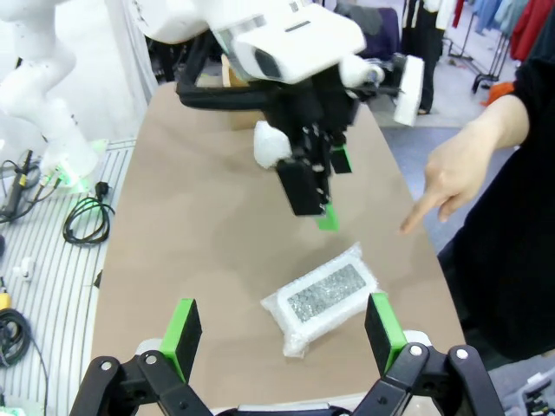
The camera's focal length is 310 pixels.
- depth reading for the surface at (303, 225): 21.9 in
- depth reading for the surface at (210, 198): 23.6 in
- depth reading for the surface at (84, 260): 26.1 in
